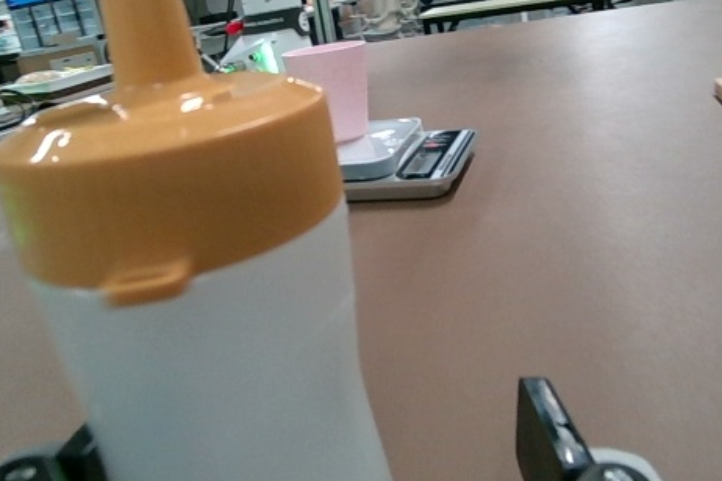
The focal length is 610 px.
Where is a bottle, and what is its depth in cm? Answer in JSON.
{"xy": [202, 339], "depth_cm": 8.6}
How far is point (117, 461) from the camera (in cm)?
10.0
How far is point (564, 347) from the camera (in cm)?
28.1
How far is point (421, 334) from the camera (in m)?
0.309
